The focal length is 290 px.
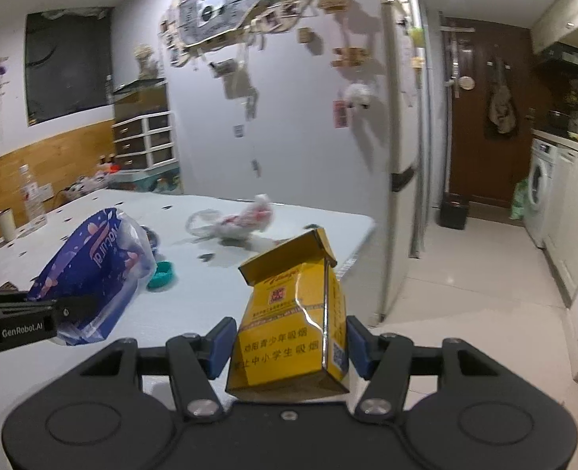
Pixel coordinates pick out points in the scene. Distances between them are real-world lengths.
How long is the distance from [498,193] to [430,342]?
2173mm

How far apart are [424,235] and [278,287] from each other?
2.243 metres

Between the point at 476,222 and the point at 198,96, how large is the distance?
2.412 metres

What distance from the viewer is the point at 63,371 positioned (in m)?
0.233

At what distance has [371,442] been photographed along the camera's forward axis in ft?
0.143

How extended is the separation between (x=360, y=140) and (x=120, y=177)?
4.084ft

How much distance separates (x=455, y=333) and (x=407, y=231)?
0.576 meters

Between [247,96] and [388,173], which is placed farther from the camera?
[247,96]

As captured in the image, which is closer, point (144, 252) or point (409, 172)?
point (144, 252)

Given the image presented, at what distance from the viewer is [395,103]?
0.917 m

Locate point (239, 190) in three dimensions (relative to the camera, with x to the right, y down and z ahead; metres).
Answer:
(-0.238, -0.215, 1.405)

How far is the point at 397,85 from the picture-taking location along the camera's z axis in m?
0.890

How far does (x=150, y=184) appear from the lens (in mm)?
1426

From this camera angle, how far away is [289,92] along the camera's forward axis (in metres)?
1.073

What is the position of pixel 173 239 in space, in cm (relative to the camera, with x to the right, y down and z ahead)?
(-22.1, 0.8, 53.7)

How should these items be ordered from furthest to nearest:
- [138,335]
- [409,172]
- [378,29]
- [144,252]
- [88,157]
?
[88,157] → [409,172] → [378,29] → [138,335] → [144,252]

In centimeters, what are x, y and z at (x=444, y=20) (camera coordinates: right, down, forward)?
(145.6, -206.7, 194.7)

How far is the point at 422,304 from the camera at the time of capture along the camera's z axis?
139.6cm

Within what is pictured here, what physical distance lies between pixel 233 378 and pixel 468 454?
0.305 feet

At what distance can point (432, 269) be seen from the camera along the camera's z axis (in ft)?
5.505

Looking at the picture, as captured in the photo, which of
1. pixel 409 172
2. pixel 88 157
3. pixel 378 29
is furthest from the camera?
pixel 88 157

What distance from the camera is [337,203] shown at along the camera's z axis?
1.167 metres
